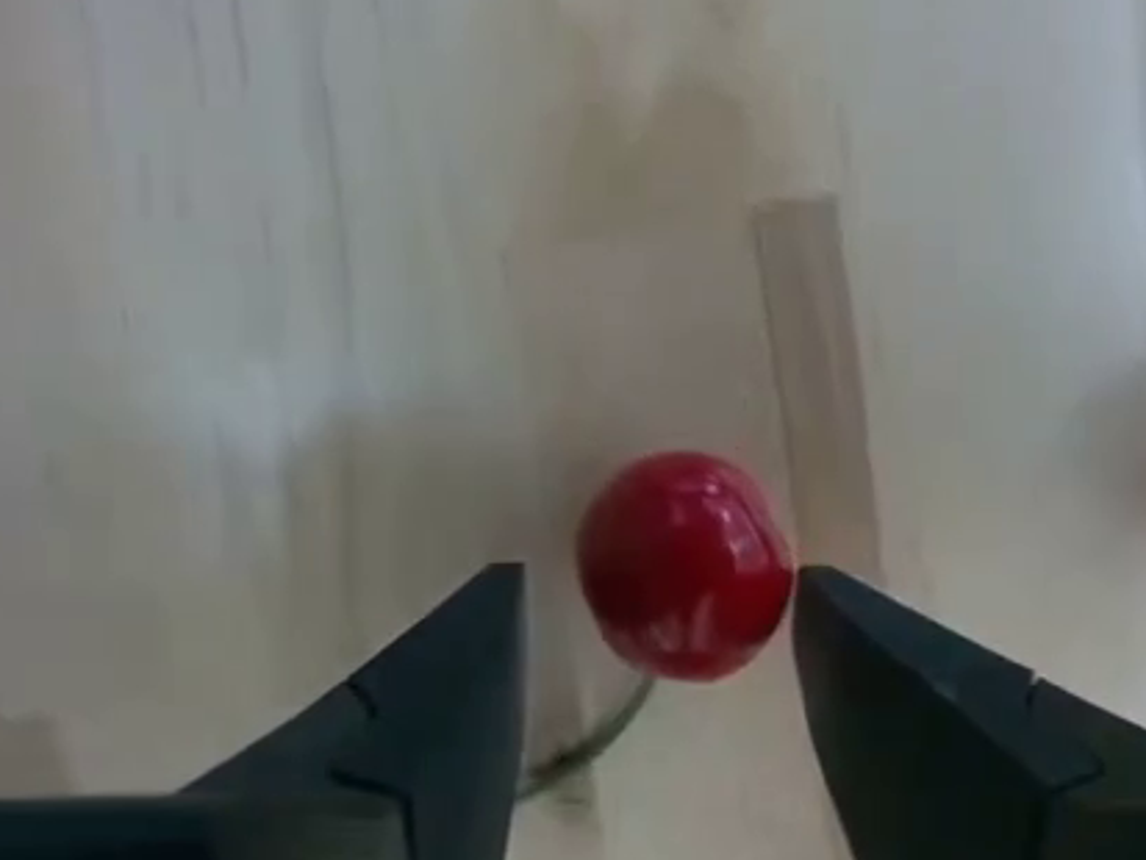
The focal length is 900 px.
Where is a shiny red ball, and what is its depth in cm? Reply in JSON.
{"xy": [686, 564], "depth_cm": 10.8}
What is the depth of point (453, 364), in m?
0.113
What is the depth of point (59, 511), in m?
0.110
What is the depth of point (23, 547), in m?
0.110
